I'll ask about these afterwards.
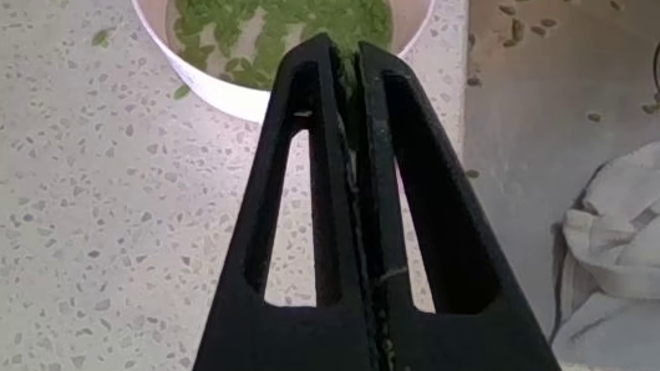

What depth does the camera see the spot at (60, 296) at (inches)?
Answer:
11.7
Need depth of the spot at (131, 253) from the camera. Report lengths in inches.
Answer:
12.0
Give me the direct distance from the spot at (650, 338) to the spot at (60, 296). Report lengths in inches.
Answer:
15.3
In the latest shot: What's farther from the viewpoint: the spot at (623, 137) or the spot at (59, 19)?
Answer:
spot at (623, 137)
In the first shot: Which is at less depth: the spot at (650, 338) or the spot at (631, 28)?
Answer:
spot at (650, 338)
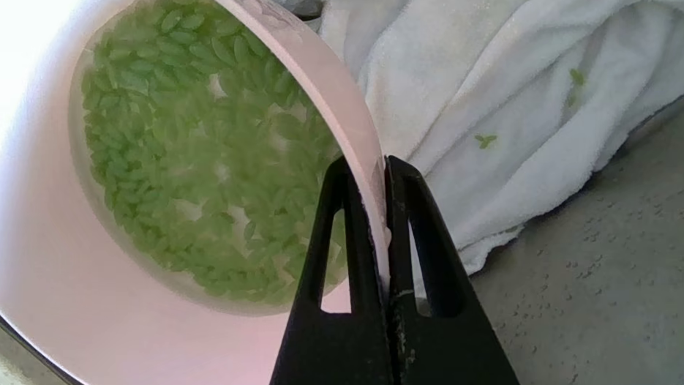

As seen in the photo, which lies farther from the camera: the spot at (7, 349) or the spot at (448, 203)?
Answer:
spot at (448, 203)
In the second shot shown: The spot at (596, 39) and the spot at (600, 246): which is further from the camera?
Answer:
spot at (596, 39)
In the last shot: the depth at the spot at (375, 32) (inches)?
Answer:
14.4
